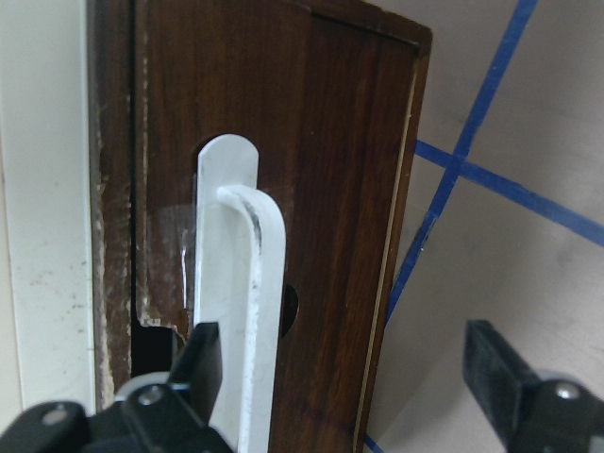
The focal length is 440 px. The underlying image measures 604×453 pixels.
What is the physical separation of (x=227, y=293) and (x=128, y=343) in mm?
46

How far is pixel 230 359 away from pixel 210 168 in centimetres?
9.3

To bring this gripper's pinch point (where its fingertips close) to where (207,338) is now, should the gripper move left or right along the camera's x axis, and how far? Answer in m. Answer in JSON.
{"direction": "left", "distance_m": 0.042}

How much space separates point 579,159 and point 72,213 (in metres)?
0.242

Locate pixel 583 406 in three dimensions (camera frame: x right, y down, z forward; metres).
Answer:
(0.059, 0.039, 0.095)

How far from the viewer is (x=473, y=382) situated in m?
0.134

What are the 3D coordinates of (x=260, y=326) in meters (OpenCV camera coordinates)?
(-0.020, 0.042, 0.181)

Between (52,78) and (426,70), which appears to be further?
(426,70)

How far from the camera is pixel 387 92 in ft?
0.875

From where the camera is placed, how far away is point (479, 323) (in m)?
0.139

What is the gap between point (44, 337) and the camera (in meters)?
0.171

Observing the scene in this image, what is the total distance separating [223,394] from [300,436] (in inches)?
4.34

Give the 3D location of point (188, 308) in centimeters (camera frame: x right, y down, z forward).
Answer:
(-5.4, 3.7, 19.6)

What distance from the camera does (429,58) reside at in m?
0.284

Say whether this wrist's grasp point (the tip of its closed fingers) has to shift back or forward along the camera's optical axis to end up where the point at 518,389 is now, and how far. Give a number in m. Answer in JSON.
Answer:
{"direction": "back", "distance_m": 0.052}

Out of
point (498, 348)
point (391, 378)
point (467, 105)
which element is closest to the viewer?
point (498, 348)

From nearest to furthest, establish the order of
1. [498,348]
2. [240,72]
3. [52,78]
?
[498,348], [52,78], [240,72]

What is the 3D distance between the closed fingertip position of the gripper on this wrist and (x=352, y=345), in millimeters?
162

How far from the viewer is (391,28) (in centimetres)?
25.1

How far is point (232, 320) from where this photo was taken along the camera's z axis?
0.686 ft

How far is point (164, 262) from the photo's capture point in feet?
0.599

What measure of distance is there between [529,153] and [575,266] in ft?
0.219

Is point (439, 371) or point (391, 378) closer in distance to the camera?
point (439, 371)

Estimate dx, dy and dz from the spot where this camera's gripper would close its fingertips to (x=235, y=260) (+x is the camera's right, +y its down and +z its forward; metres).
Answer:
(-0.045, -0.023, 0.041)

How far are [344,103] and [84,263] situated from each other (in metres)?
0.151

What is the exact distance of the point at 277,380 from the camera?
10.45 inches

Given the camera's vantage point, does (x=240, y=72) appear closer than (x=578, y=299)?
Yes
